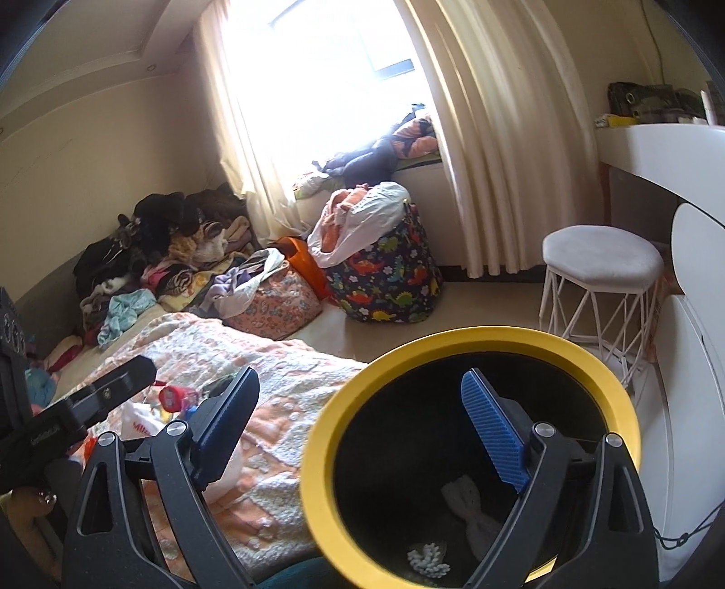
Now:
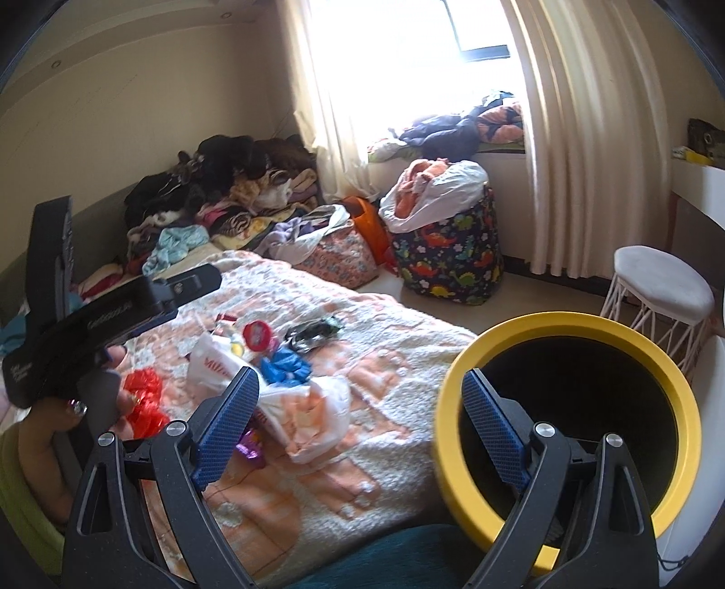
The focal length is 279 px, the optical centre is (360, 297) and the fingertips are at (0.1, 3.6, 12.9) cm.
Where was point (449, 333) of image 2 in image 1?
[342, 371]
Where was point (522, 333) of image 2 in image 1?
[412, 360]
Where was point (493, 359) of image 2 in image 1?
[379, 392]
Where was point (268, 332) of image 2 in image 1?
[179, 395]
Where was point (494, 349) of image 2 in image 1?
[376, 382]
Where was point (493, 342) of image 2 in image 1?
[373, 376]
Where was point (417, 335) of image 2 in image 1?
[308, 378]
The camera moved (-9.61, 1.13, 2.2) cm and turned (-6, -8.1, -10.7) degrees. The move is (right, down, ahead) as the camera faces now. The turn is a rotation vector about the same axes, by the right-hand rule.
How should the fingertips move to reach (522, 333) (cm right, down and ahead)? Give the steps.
In image 1: (412, 360)
Lens distortion: too large to triangulate
Estimated depth: about 26.0 cm
Right of the camera: about 17.3 cm
Down from the camera: about 3.9 cm
Offset = (right, down, depth) - fingertips = (17.3, 3.9, 26.0) - (0.1, 3.6, 12.9) = (17.2, 0.3, 13.1) cm
Would the fingertips close on that exact spot? no
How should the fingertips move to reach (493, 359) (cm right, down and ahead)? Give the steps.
In image 1: (379, 392)
Lens distortion: too large to triangulate
Estimated depth: about 25.2 cm
Right of the camera: about 13.3 cm
Down from the camera: about 6.3 cm
Offset = (right, down, depth) - fingertips = (13.3, 6.3, 25.2) - (0.1, 3.6, 12.9) = (13.2, 2.7, 12.3) cm
Would the fingertips close on that exact spot? no
